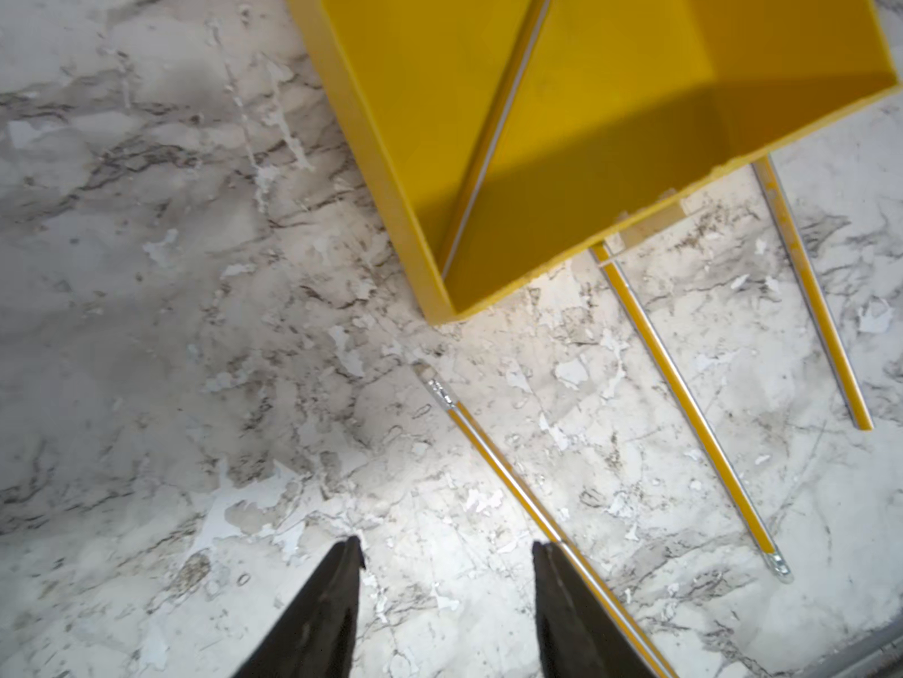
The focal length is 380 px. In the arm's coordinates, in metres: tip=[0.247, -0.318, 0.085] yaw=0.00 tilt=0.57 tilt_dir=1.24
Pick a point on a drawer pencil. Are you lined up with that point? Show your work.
Drawer pencil: at (494, 134)
Going straight down, the gripper lands at: (410, 481)
Offset right in the picture ~ 0.037 m
Offset up in the picture ~ 0.143 m
Picture right, in the arm's axes = (cos(yaw), sin(yaw)) = (cos(0.00), sin(0.00)) = (1.000, 0.000)
Picture up, in the arm's axes = (-sin(yaw), cos(yaw)) = (0.000, 1.000)
Move = offset right * picture right + offset up * picture up = 0.037 * (1.000, 0.000) + 0.143 * (0.000, 1.000) = (0.037, 0.143) m
Goal = tip + move = (0.247, -0.318) + (0.037, 0.143) = (0.284, -0.175) m
Distance to move = sqrt(0.037**2 + 0.143**2) = 0.148 m
Lined up (within 0.02 m)? 0.148 >= 0.02, so no
